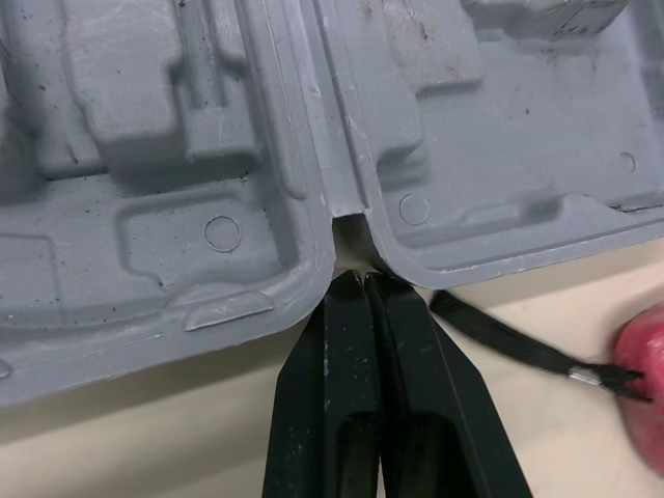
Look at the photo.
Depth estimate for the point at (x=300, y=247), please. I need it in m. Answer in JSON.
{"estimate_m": 0.078}
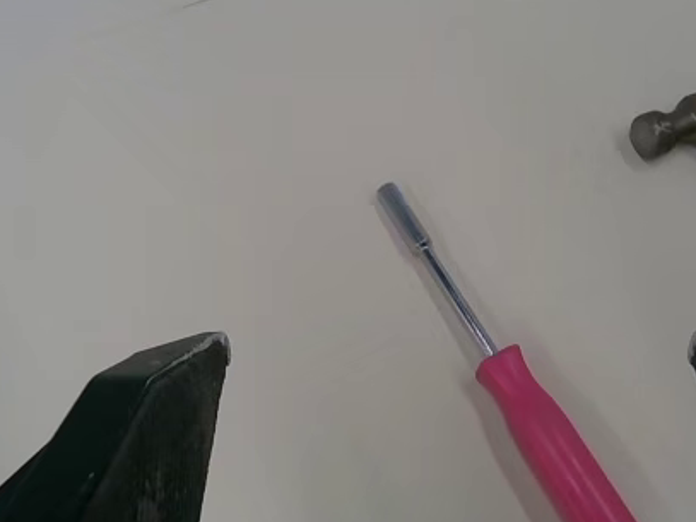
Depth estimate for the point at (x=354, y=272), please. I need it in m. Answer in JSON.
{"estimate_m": 0.276}
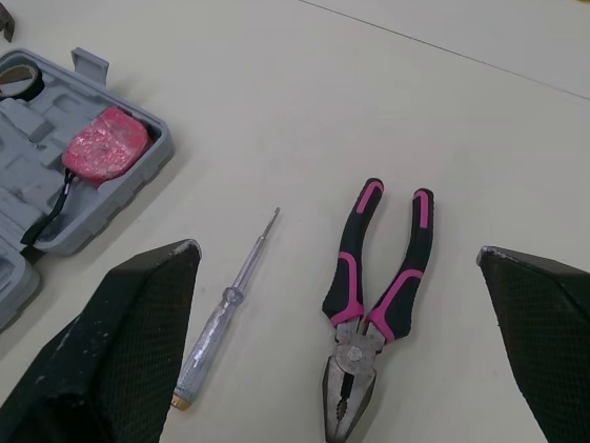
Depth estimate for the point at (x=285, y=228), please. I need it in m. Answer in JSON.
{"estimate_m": 0.267}
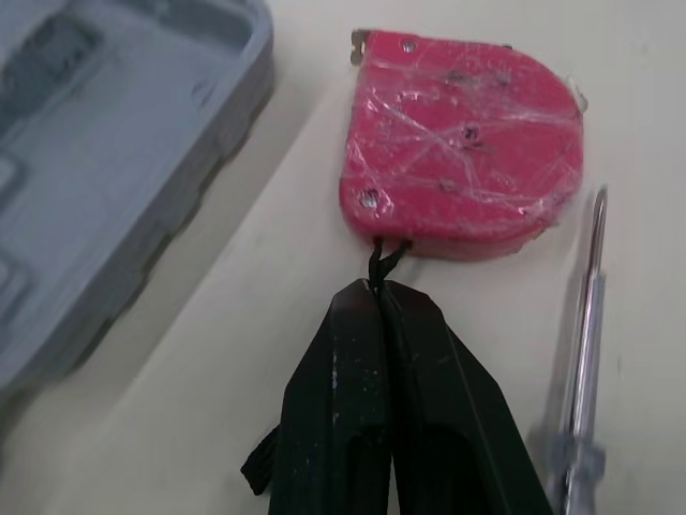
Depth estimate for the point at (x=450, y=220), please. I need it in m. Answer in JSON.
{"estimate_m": 0.094}
